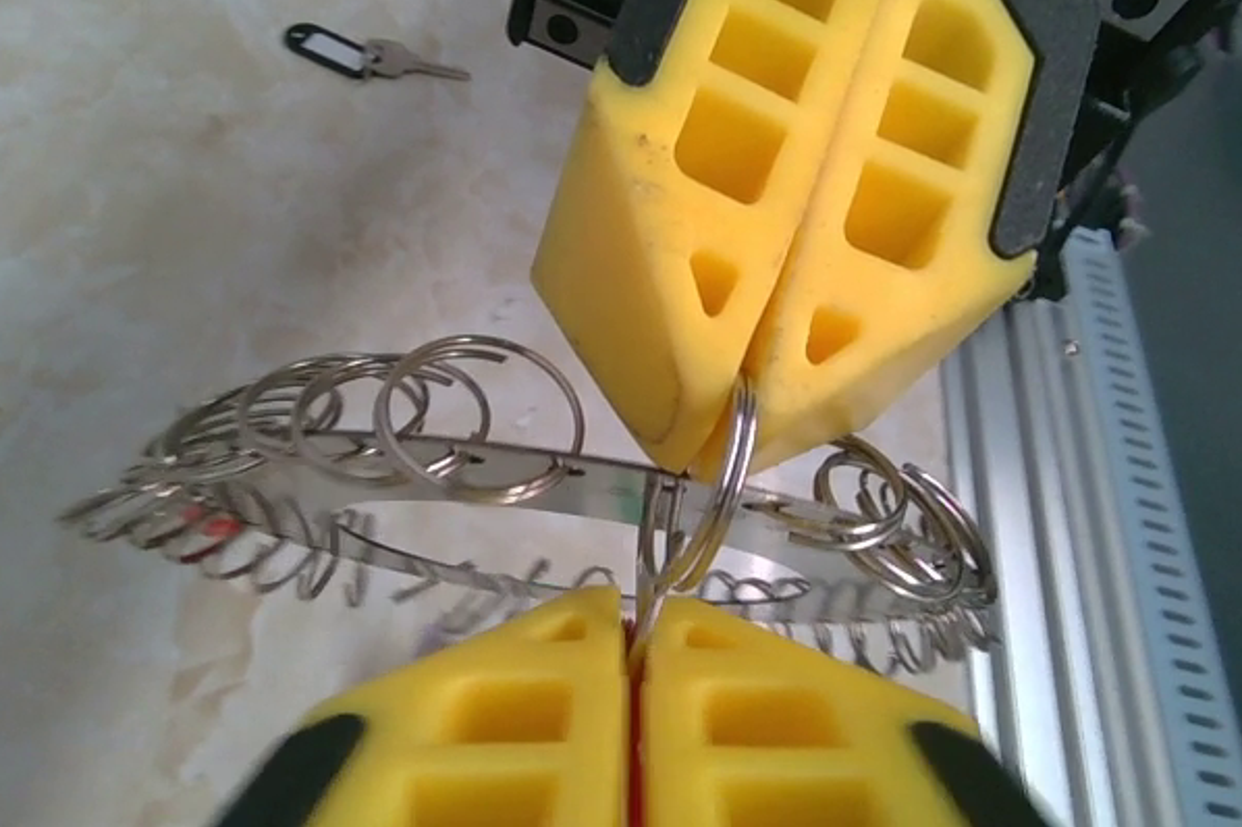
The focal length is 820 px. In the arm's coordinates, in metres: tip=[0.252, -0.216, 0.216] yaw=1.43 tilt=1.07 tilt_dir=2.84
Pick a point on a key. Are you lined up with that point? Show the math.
Key: pixel (376, 52)
Spot straight below the gripper: (463, 794)
Offset right in the picture ~ -0.083 m
Offset up in the picture ~ 0.321 m
Picture right, in the arm's axes = (cos(yaw), sin(yaw)) = (cos(1.43), sin(1.43)) = (0.140, 0.990)
Picture up, in the arm's axes = (-sin(yaw), cos(yaw)) = (-0.990, 0.140)
Move = offset right * picture right + offset up * picture up = -0.083 * (0.140, 0.990) + 0.321 * (-0.990, 0.140) = (-0.329, -0.037) m
Target = tip + move = (0.252, -0.216) + (-0.329, -0.037) = (-0.077, -0.253) m
Length of the move = sqrt((-0.329)**2 + (-0.037)**2) = 0.331 m
Lined up (within 0.02 m)? 0.331 >= 0.02, so no
